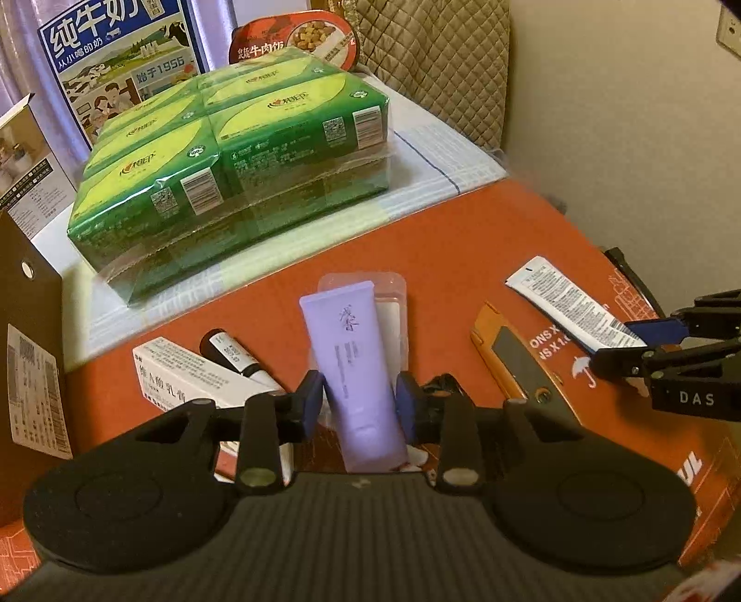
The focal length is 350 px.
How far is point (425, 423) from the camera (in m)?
0.100
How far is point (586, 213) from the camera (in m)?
0.710
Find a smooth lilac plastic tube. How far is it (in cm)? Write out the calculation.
Location: (341, 318)
Opposite edges: (326, 388), (387, 373)
Size in pixels = √((387 - 326)² + (388 - 373)²) = 63 px
Physical size ≈ 2.7 cm
Distance from the camera = focal length · physical size / size in pixels = 350 · 2.7 / 63 = 15.0 cm
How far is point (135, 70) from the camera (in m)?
0.340
